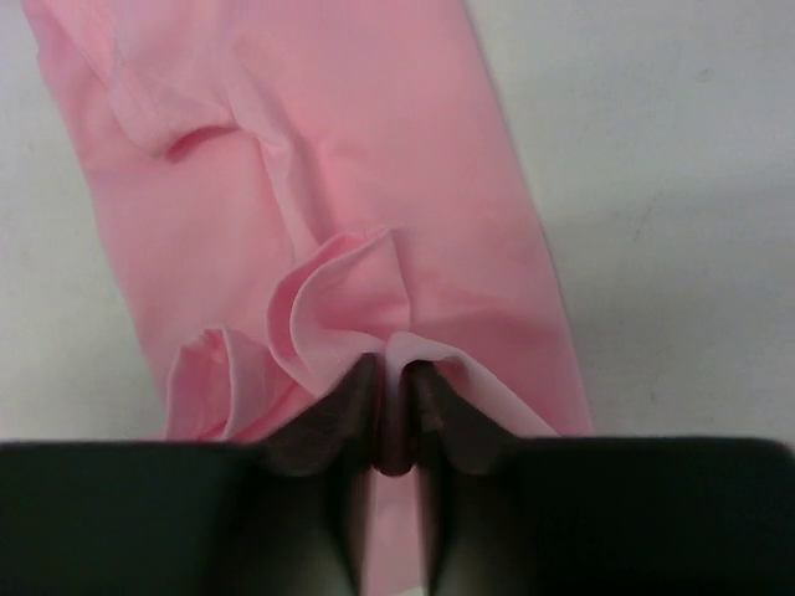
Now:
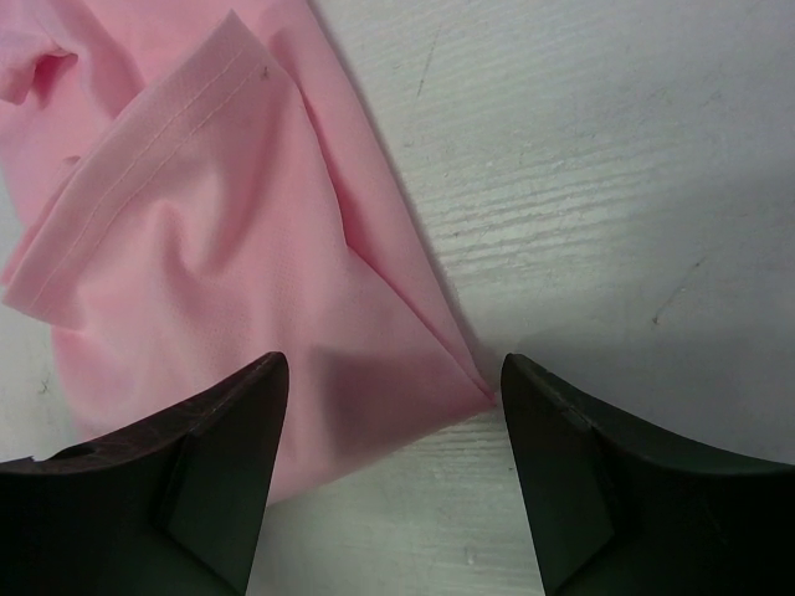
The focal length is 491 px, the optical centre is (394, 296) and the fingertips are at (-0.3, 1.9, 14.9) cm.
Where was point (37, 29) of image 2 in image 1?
[214, 100]
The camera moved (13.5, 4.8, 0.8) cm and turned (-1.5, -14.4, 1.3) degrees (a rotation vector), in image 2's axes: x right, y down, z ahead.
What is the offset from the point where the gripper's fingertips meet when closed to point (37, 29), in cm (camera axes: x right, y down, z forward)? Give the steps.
Match in image 1: (214, 100)
Lens distortion: small
Without the rotation = (214, 100) rotated by (1.5, 14.4, -1.3) degrees = (339, 99)
Disparity in x = 339 − 37 = 302 px
Pixels from centre = 339 − 394 = -55 px
Depth = (focal length × move right − pixels from centre × move ahead) ÷ disparity = (491 × 13.5 − (-55) × 0.8) ÷ 302 = (6628.5 − (-44)) ÷ 302 = 6672.5 ÷ 302 = 22.1 cm
Right of the camera ≈ -16.3 cm
Down from the camera ≈ -12.2 cm
Offset = (right, down, depth) − fingertips = (-16.3, -12.2, 22.1) − (-0.3, 1.9, 14.9) = (-16.0, -14.1, 7.2) cm
Is that point where the fingertips would close? no
